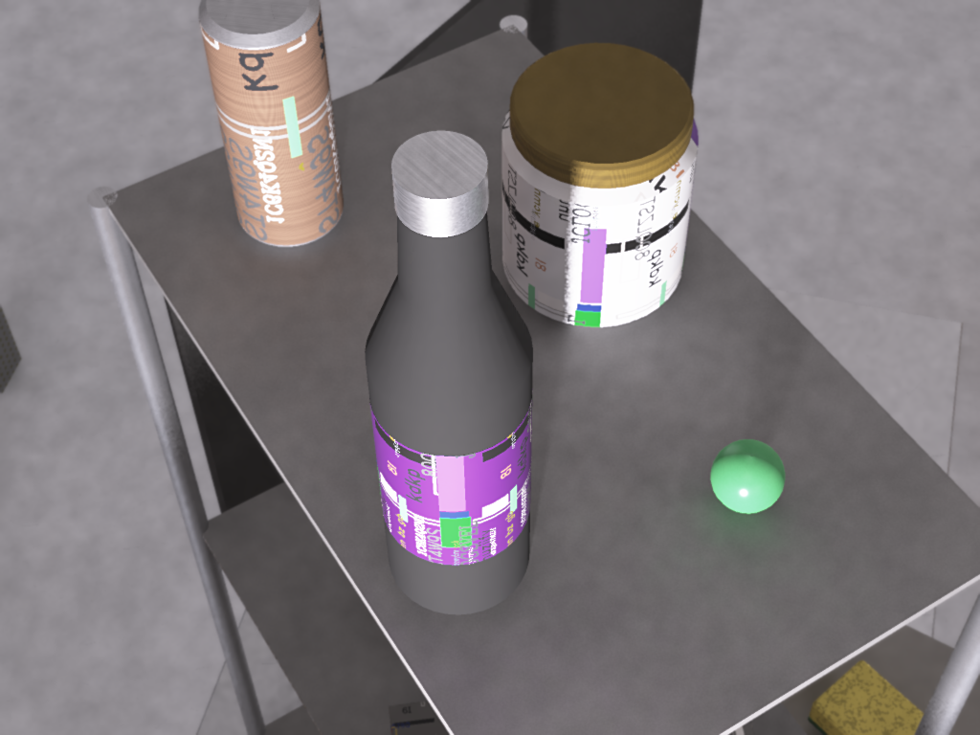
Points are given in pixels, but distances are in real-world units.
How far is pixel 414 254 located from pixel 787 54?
94.83 inches

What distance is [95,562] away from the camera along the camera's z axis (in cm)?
218.7

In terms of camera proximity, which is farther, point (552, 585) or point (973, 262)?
point (973, 262)

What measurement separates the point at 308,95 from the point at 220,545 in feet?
1.372

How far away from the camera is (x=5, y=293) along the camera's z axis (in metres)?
2.485

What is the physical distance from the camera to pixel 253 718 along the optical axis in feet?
4.160

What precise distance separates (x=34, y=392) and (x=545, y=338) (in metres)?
1.759

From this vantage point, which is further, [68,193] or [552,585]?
[68,193]

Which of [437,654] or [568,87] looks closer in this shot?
[437,654]

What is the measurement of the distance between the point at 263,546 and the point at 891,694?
54.9 centimetres

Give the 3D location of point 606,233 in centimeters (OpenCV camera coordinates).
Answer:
(5.1, -5.8, 69.7)

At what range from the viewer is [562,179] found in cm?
68.2

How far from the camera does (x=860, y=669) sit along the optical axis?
1.303m

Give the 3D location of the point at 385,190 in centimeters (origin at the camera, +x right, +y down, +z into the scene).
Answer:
(-5.3, -8.9, 81.2)

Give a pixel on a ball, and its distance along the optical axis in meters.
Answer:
(747,476), 0.669 meters

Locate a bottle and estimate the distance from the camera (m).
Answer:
(451, 389), 0.547 m

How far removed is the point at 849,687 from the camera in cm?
129.3

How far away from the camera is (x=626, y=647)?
25.69 inches

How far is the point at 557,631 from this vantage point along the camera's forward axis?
2.157 feet
